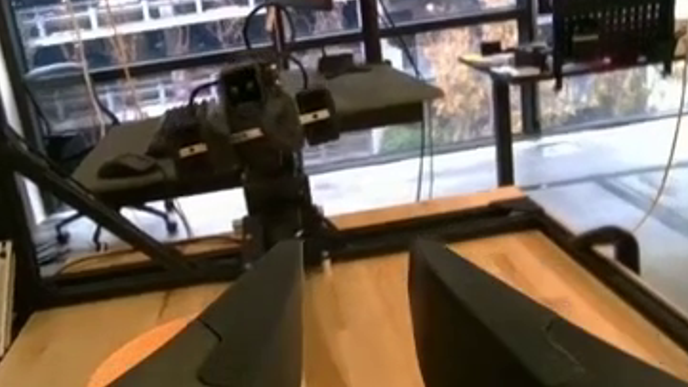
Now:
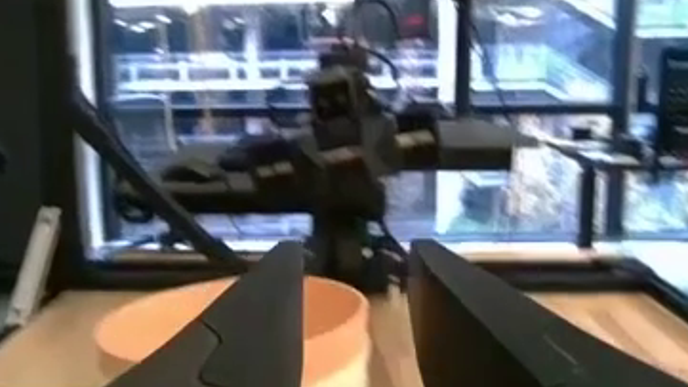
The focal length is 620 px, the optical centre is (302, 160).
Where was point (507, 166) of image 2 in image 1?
[419, 116]
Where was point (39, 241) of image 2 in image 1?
[0, 275]
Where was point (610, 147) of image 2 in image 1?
[517, 59]
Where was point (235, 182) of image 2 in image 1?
[168, 169]
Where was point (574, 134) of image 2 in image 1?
[484, 49]
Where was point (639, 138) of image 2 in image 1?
[543, 44]
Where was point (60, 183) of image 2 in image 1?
[7, 217]
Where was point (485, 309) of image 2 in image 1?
on the gripper
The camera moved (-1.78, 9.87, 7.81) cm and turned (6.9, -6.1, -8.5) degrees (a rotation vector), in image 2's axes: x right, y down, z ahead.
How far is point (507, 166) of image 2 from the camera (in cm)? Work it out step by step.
Same point in image 1: (419, 116)
Lens distortion: small
Corrected for the turn = (419, 116) rotated by (-6.9, 6.1, 8.5) degrees = (489, 214)
Shift in y = 214 - 166 = 48 px
Pixels from centre = 214 - 160 = 54 px
Depth = (focal length * move down - pixels from centre * move ahead) / shift = (620 * 9.87 - 54 * 7.81) / 48 = (6119.4 - 421.74) / 48 = 5697.66 / 48 = 118.7 cm
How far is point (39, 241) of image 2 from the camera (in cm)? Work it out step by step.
Same point in image 1: (0, 275)
Lens distortion: small
Corrected for the turn = (0, 275) rotated by (-6.9, 6.1, 8.5) degrees = (53, 306)
Shift in y = 306 - 241 = 65 px
Pixels from centre = 306 - 160 = 146 px
Depth = (focal length * move down - pixels from centre * move ahead) / shift = (620 * 9.87 - 146 * 7.81) / 65 = (6119.4 - 1140.26) / 65 = 4979.14 / 65 = 76.6 cm
